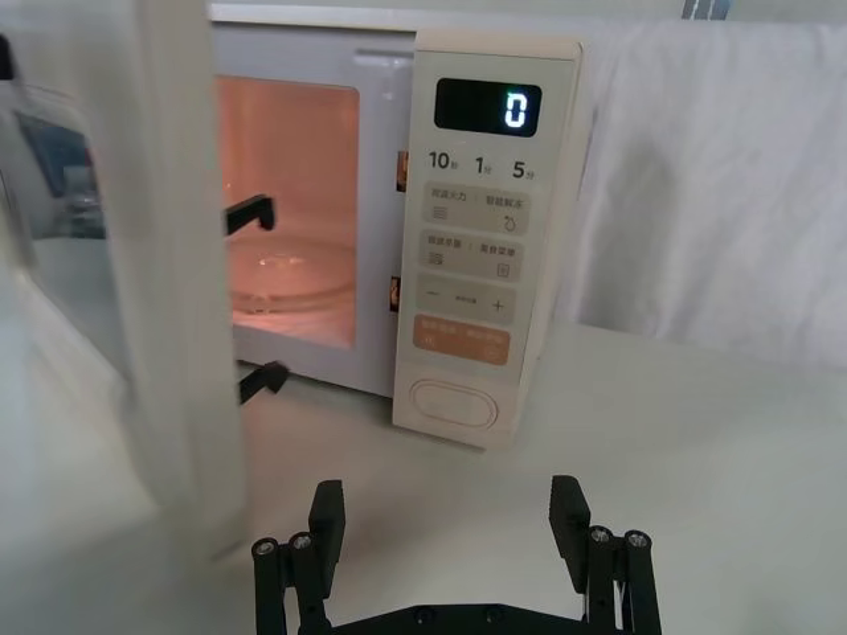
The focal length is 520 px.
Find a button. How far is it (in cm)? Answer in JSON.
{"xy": [454, 402], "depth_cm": 33.1}
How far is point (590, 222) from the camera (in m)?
0.59
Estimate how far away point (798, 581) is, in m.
0.28
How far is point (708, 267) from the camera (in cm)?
57.1
